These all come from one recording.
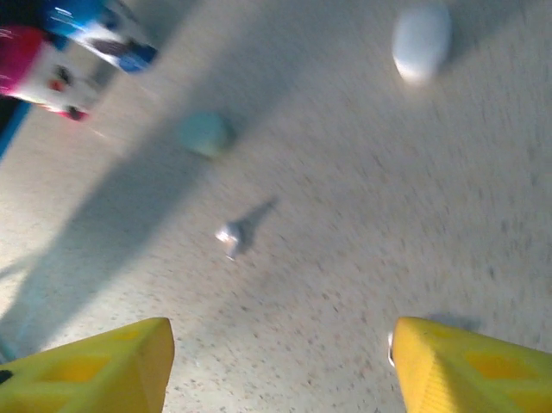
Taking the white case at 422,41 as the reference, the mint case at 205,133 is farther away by 7.5cm.
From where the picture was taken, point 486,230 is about 22.0cm away.
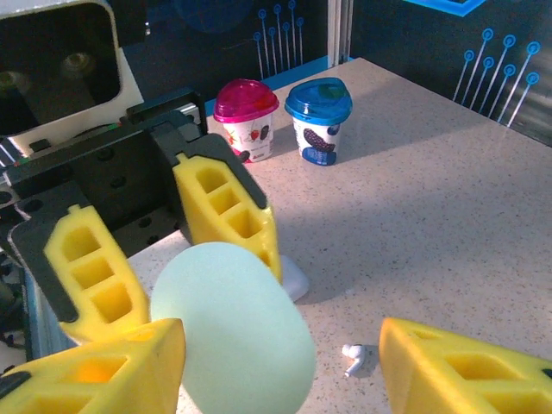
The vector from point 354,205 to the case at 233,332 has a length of 40.3cm.
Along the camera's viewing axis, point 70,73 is 9.8cm out.
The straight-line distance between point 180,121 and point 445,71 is 64.3cm.
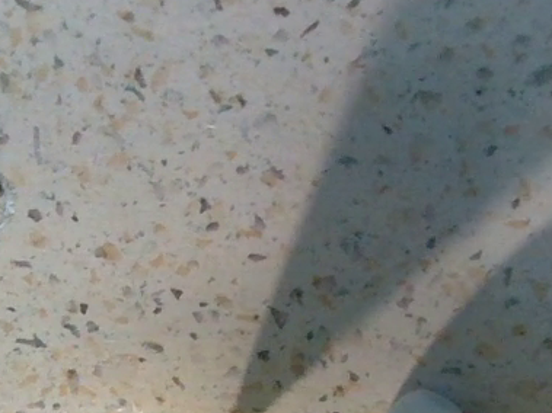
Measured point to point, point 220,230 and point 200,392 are 2.8cm apart.
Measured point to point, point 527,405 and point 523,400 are 0.1cm apart.
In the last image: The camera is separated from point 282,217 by 8.9cm.
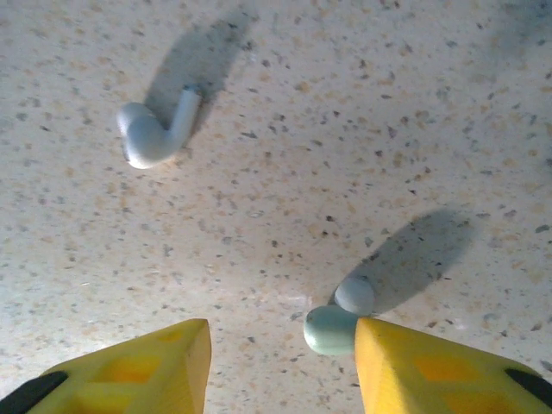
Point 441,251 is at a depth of 10.3cm.
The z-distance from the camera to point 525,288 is 9.9cm.
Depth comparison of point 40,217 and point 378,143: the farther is point 40,217.
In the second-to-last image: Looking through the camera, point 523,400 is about 8.5cm away.
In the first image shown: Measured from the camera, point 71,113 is 47.5cm away.
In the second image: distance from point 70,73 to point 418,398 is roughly 12.4cm
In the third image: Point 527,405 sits 8.5cm from the camera.
